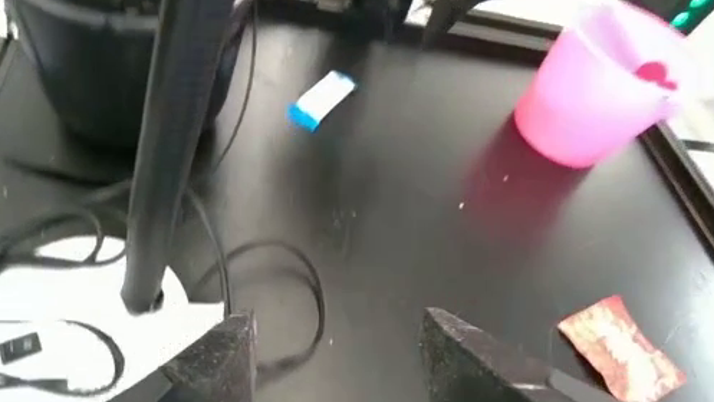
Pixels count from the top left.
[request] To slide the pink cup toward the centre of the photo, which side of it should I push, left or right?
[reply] right
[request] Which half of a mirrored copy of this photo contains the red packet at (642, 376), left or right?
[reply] left
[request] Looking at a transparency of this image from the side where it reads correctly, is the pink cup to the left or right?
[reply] right
